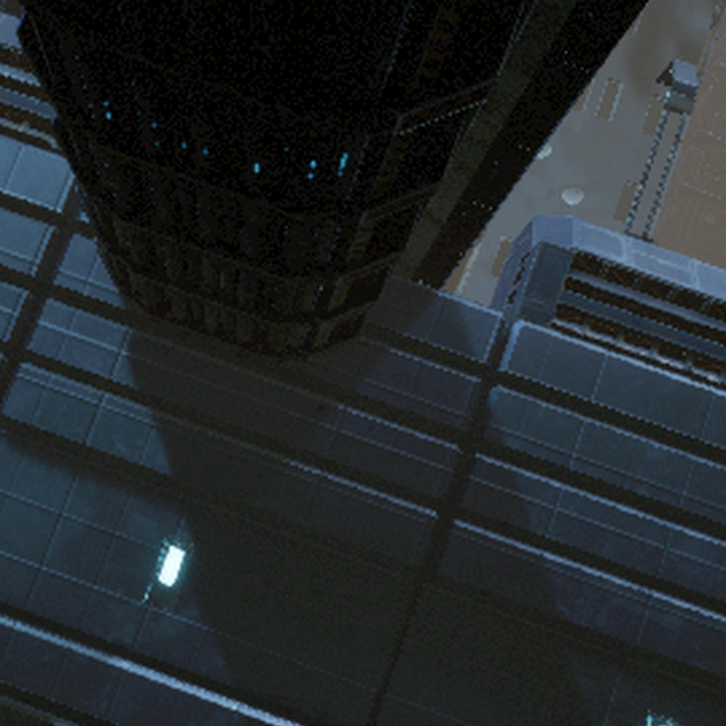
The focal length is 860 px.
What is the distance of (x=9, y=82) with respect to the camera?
1241 cm

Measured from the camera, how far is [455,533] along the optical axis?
1120 centimetres

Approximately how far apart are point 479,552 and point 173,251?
18.2 feet

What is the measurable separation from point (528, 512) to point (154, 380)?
5150 millimetres

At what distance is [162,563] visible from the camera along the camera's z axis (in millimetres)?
10612

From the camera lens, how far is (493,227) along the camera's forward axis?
28366 mm

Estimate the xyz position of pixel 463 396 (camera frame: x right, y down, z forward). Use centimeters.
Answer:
(124, 53, 1170)

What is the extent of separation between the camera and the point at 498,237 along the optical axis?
2829 cm

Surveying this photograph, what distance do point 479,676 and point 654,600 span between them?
7.95ft

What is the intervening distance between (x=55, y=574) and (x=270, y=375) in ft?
12.7

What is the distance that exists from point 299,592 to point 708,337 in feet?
22.5

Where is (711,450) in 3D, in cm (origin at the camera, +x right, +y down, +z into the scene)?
(446, 127, 1210)

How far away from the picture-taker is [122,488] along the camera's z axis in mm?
10849

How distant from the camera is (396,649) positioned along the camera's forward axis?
11.1 m

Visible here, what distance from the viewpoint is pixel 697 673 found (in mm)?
11288

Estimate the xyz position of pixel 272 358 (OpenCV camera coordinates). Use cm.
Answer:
(-116, 1, 1067)

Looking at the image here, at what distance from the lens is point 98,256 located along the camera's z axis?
11.4 metres

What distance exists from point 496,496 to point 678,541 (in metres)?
2.42
